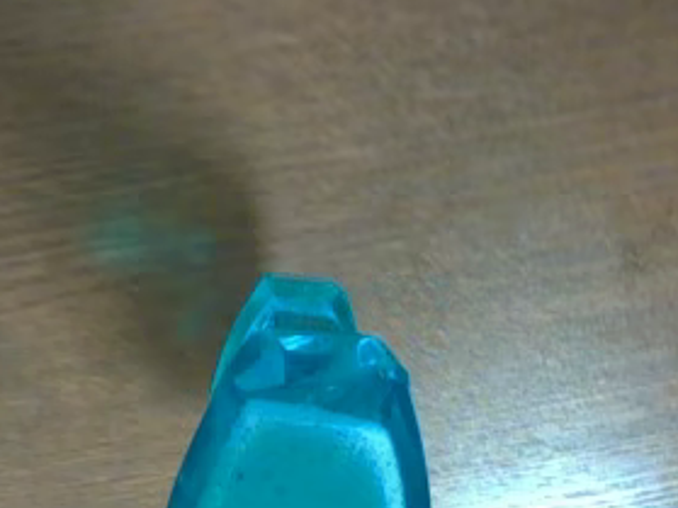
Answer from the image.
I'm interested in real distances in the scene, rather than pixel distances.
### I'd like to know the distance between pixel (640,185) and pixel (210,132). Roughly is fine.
6 inches

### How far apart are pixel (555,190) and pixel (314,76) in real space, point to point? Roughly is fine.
3 inches

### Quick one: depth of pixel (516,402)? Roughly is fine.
11 inches

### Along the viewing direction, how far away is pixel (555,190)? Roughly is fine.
11 inches

